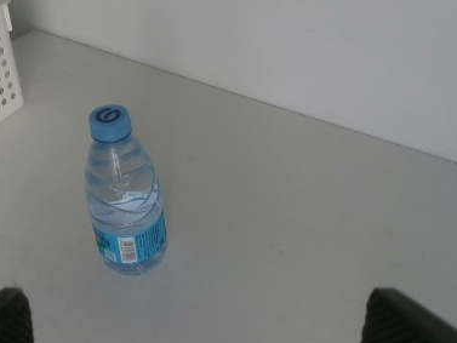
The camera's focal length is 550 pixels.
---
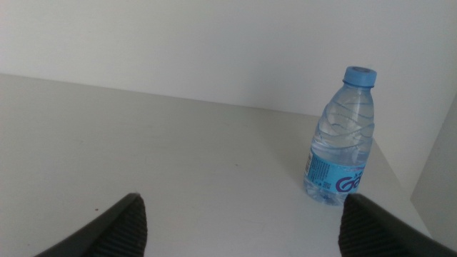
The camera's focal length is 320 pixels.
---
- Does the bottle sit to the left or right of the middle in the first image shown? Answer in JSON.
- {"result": "left"}
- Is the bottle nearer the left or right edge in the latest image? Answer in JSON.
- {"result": "right"}
